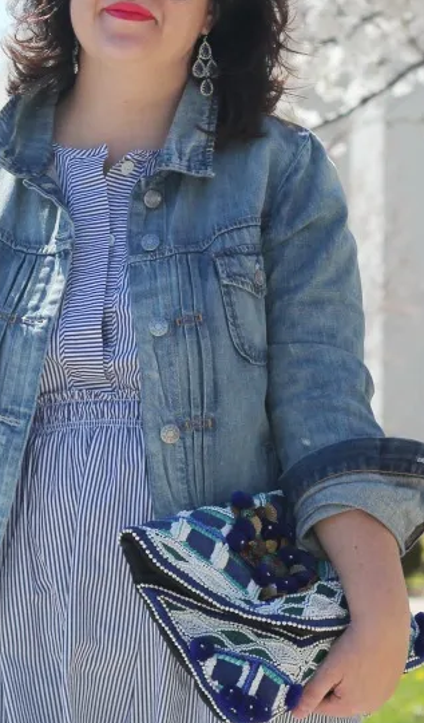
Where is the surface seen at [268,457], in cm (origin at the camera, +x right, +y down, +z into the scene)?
(7, 12, 268)

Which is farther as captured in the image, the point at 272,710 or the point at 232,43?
the point at 232,43

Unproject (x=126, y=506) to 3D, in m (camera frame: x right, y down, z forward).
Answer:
(-0.10, 0.18, 2.56)

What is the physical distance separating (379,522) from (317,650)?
196mm

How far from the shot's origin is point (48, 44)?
9.46ft

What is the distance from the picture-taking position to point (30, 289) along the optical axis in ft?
8.70

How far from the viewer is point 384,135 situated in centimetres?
2204

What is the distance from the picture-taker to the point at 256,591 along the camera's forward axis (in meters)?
2.45

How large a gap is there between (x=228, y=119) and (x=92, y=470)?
525 mm

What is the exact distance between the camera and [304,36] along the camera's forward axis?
871 centimetres

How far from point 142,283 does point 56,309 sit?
11cm

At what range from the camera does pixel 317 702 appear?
2472 mm

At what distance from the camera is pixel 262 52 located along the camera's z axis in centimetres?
285

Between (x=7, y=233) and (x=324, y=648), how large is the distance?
2.23 feet

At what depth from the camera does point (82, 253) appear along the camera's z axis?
269 centimetres

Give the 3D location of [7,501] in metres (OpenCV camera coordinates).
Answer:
(-0.25, 0.17, 2.57)

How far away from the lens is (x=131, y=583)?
2.54m

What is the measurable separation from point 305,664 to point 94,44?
0.86 metres

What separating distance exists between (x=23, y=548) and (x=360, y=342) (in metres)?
0.51
